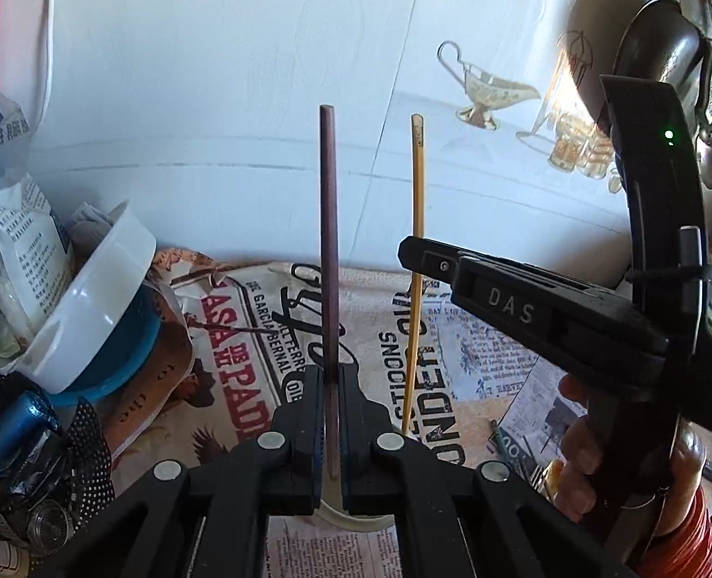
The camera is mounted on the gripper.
Prompt: depth from camera for the spot at (x=372, y=255)
I need it in cm. Return JSON.
Response: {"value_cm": 41.0}

Prompt: depth from camera for the spot at (x=217, y=118)
I need it in cm. Return JSON.
Response: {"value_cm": 26.0}

Prompt: depth from camera for the spot at (x=546, y=405)
I need it in cm. Return JSON.
Response: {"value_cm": 38.0}

Prompt: depth from camera for the spot at (x=78, y=492)
I need it in cm. Return JSON.
Response: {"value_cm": 16.1}

Prompt: depth from camera for the spot at (x=347, y=535)
I need it in cm. Return JSON.
Response: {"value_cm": 23.6}

